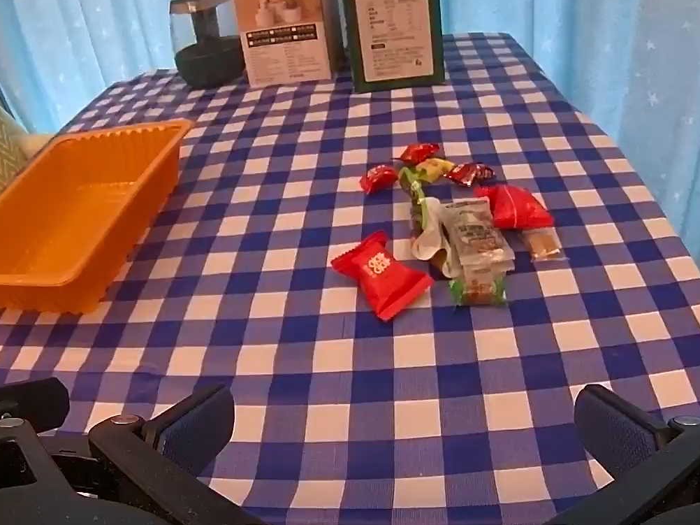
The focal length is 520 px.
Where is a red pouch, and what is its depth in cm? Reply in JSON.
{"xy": [392, 285], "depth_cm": 37.7}
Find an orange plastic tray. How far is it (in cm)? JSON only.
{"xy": [58, 235], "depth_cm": 49.8}
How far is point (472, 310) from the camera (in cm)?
37.5
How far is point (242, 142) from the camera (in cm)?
60.7
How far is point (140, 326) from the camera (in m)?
0.386
